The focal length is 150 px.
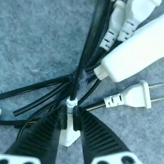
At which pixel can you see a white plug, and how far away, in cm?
(69, 133), 12.6 cm

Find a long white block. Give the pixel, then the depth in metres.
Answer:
(145, 44), 0.113 metres

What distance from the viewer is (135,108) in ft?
0.468

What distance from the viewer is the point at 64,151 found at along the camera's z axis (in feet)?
0.479

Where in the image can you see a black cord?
[84, 58]

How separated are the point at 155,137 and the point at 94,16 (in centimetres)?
12.4

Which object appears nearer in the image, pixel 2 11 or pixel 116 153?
pixel 116 153

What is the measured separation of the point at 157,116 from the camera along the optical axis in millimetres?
143

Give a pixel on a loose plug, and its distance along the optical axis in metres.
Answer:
(134, 96), 0.132 metres

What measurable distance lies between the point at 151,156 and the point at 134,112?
47 mm

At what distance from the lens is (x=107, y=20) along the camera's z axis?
0.132 metres

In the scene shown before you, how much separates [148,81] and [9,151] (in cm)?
12.1

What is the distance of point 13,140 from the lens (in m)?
0.145

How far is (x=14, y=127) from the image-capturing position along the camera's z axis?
0.142 meters

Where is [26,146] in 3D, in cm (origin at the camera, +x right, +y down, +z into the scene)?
(-3.0, 3.5, 8.2)

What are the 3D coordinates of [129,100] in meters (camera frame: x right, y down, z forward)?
(0.041, 0.016, 0.133)

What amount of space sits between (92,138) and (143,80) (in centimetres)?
7.2

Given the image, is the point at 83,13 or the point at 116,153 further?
the point at 83,13

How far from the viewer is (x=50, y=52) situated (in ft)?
0.447

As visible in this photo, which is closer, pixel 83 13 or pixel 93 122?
pixel 93 122

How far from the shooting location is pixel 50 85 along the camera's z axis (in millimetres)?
140
